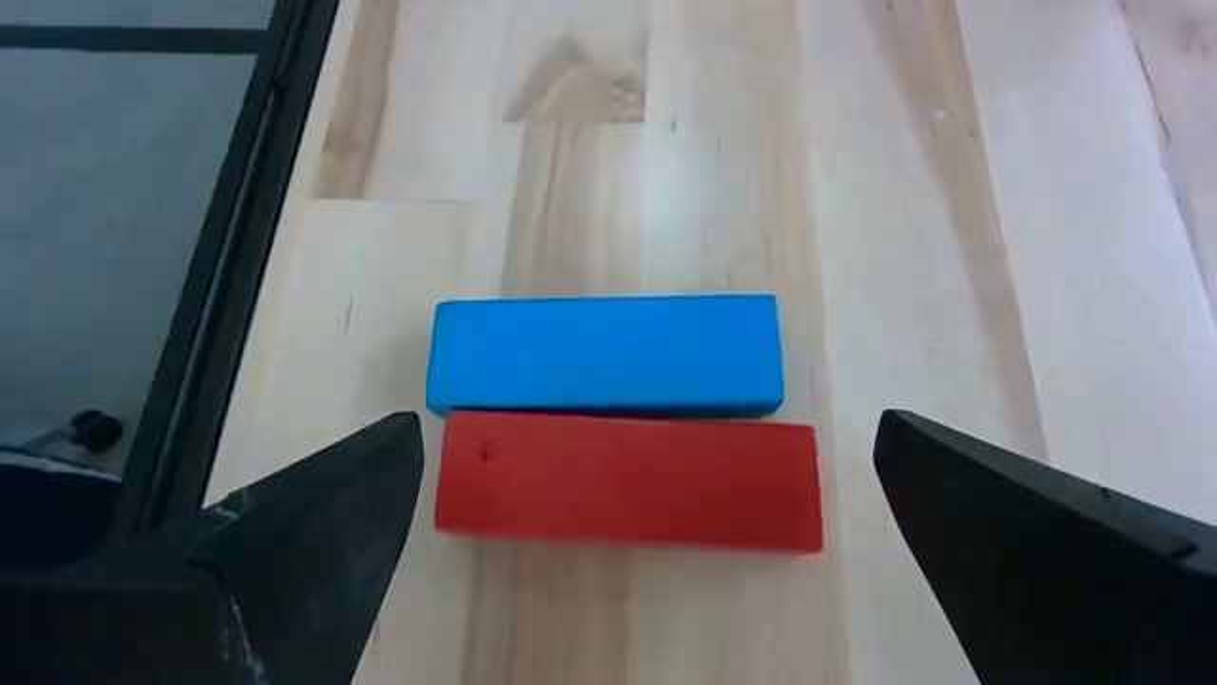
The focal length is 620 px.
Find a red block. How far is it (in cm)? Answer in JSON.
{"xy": [580, 478], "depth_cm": 12.3}
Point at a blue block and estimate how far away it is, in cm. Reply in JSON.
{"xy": [674, 354], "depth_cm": 13.0}
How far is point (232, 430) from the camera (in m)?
0.144
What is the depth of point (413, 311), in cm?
15.3
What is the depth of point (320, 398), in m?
0.146
